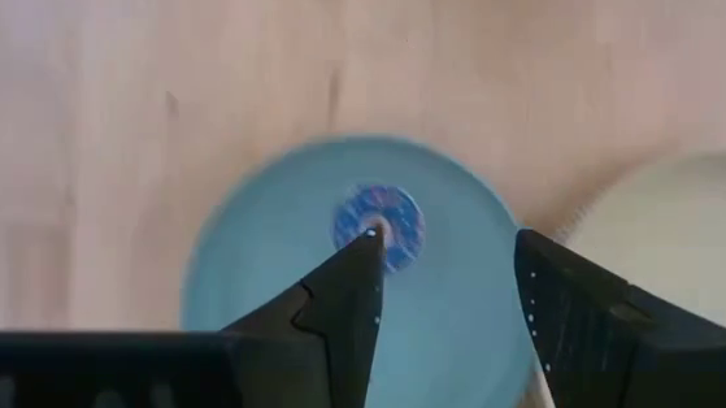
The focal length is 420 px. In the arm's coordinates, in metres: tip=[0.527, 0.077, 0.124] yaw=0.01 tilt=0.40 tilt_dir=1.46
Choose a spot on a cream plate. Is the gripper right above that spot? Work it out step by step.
Cream plate: pixel (695, 237)
Going straight down, the gripper lands at: (414, 232)
Offset right in the image: about 0.162 m
Offset up in the image: about -0.004 m
Image right, in the arm's axes = (cos(yaw), sin(yaw)) = (cos(0.01), sin(0.01)) = (1.000, 0.010)
Image up, in the arm's axes = (-sin(yaw), cos(yaw)) = (-0.010, 1.000)
Move = offset right * image right + offset up * image up = 0.162 * (1.000, 0.010) + (-0.004) * (-0.010, 1.000) = (0.162, -0.002) m
Goal = tip + move = (0.527, 0.077) + (0.162, -0.002) = (0.689, 0.075) m
Distance to move = sqrt(0.162^2 + (-0.002)^2) = 0.162 m
Lined up (within 0.02 m)? 0.162 >= 0.02, so no
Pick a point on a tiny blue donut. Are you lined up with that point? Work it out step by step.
Tiny blue donut: pixel (401, 211)
Going straight down, the gripper lands at: (414, 232)
Offset right in the image: about -0.007 m
Offset up in the image: about 0.011 m
Image right, in the arm's axes = (cos(yaw), sin(yaw)) = (cos(0.01), sin(0.01)) = (1.000, 0.010)
Image up, in the arm's axes = (-sin(yaw), cos(yaw)) = (-0.010, 1.000)
Move = offset right * image right + offset up * image up = -0.007 * (1.000, 0.010) + 0.011 * (-0.010, 1.000) = (-0.007, 0.011) m
Goal = tip + move = (0.527, 0.077) + (-0.007, 0.011) = (0.520, 0.088) m
Distance to move = sqrt((-0.007)^2 + 0.011^2) = 0.013 m
Lined up (within 0.02 m)? 0.013 < 0.02, so yes
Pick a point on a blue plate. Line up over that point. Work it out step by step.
Blue plate: pixel (252, 255)
Going straight down, the gripper lands at: (414, 232)
Offset right in the image: about -0.086 m
Offset up in the image: about -0.012 m
Image right, in the arm's axes = (cos(yaw), sin(yaw)) = (cos(0.01), sin(0.01)) = (1.000, 0.010)
Image up, in the arm's axes = (-sin(yaw), cos(yaw)) = (-0.010, 1.000)
Move = offset right * image right + offset up * image up = -0.086 * (1.000, 0.010) + (-0.012) * (-0.010, 1.000) = (-0.086, -0.013) m
Goal = tip + move = (0.527, 0.077) + (-0.086, -0.013) = (0.441, 0.064) m
Distance to move = sqrt((-0.086)^2 + (-0.013)^2) = 0.087 m
Lined up before the move (within 0.02 m)? 0.087 >= 0.02, so no
